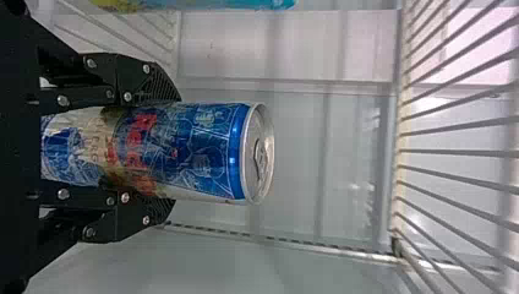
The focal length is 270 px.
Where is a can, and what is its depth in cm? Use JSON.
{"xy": [179, 150], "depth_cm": 12.8}
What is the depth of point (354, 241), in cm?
31.4
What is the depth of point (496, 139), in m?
0.299
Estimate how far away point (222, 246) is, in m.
0.276
